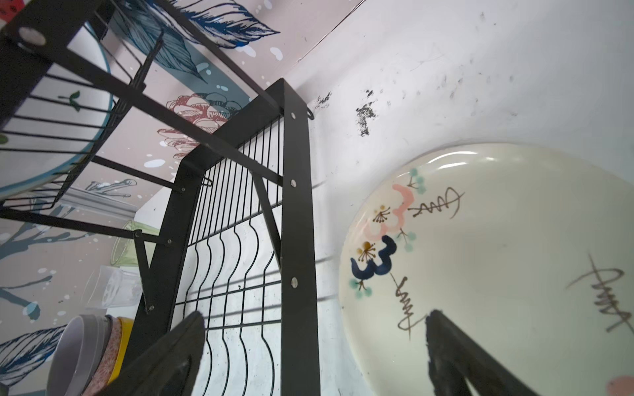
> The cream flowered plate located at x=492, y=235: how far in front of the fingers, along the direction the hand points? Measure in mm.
69 mm
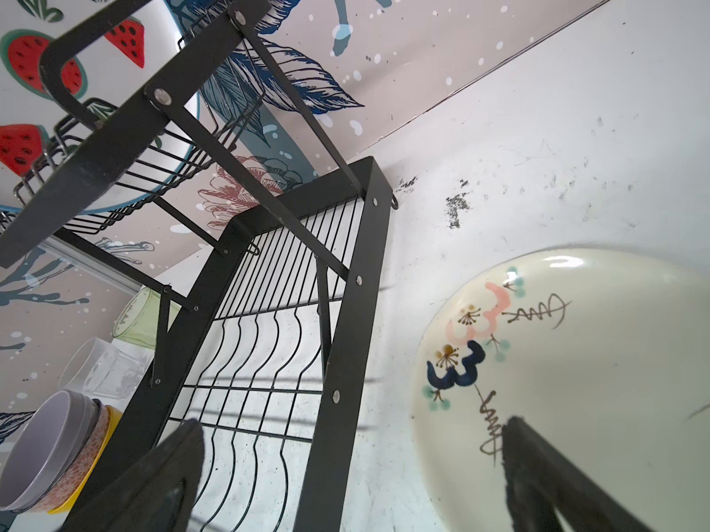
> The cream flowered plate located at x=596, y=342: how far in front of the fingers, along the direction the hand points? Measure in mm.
85 mm
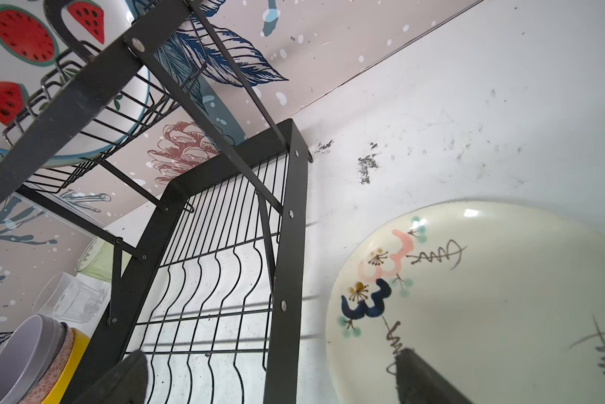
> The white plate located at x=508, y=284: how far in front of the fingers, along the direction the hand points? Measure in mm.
75 mm
